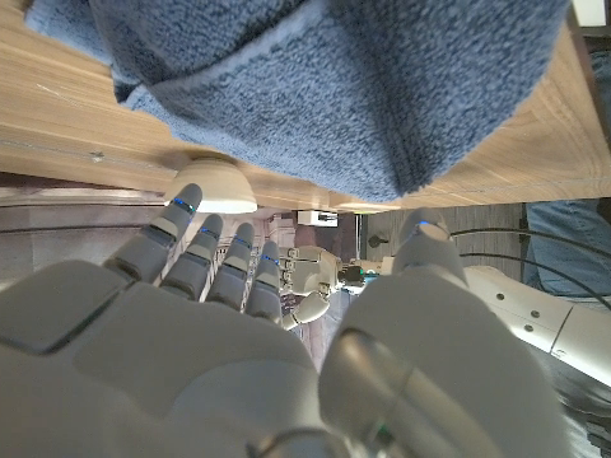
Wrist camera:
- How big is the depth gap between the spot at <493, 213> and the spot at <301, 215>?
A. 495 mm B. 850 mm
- B
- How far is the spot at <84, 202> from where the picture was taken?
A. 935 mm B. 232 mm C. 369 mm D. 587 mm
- D
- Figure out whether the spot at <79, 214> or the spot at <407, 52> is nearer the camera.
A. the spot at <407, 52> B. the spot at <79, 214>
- A
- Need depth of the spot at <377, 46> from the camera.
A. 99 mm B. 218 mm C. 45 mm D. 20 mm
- A
